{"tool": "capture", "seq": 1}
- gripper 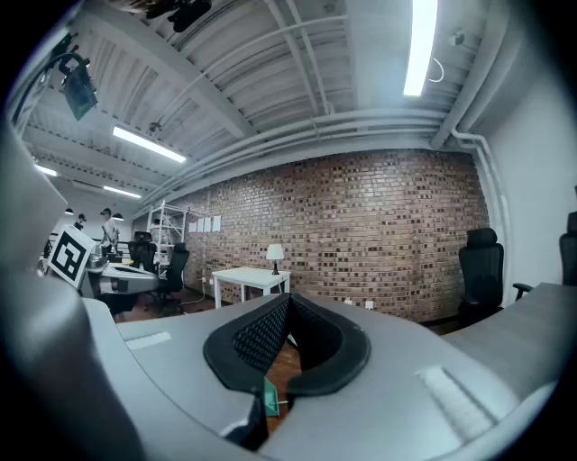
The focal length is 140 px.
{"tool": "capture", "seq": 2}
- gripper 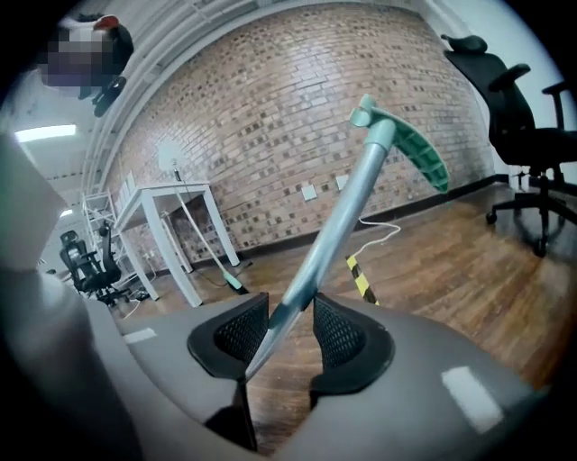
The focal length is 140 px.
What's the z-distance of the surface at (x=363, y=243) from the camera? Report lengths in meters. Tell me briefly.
Roughly 0.77 metres.
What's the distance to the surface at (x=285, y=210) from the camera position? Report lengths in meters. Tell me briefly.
Maybe 1.01 metres.
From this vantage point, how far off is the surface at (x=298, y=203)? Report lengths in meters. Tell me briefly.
That's 0.98 metres.
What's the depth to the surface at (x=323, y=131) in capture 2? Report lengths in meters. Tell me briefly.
Its depth is about 0.81 metres.
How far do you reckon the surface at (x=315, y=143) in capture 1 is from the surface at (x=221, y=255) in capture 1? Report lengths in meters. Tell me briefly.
Best guess: 2.45 metres.
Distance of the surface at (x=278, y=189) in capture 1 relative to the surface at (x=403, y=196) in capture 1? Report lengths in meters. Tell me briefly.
It's about 1.71 metres.
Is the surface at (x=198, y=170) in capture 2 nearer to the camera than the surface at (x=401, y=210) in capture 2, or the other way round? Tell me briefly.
the surface at (x=401, y=210) in capture 2
